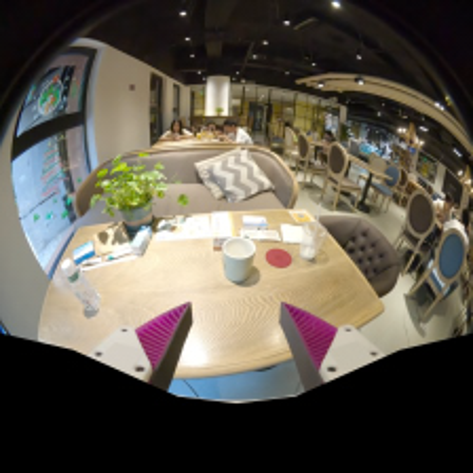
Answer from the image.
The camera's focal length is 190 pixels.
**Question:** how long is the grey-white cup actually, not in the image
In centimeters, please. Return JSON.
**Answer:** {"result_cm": 12.8}

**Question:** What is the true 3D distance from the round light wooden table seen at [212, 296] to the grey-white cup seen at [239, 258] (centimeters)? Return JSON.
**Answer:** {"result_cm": 12.7}

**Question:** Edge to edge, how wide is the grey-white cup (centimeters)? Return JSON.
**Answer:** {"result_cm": 7.5}

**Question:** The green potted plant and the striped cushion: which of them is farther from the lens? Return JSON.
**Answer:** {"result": "striped cushion"}

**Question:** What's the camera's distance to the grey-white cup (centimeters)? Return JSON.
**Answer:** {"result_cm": 44.4}

